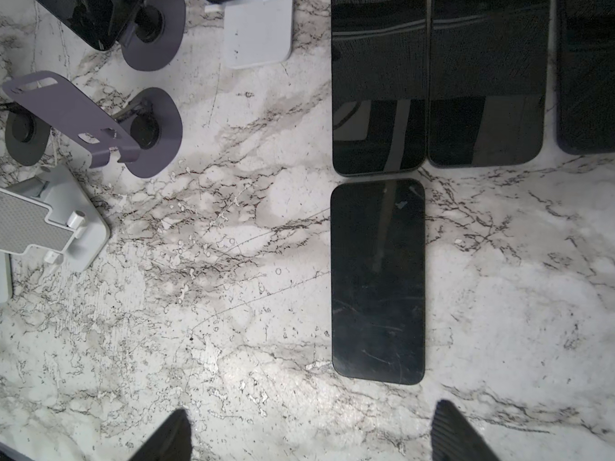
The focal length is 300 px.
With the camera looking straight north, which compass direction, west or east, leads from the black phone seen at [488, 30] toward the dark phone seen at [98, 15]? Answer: west
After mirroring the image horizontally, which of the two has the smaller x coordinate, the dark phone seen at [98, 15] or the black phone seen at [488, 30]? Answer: the black phone
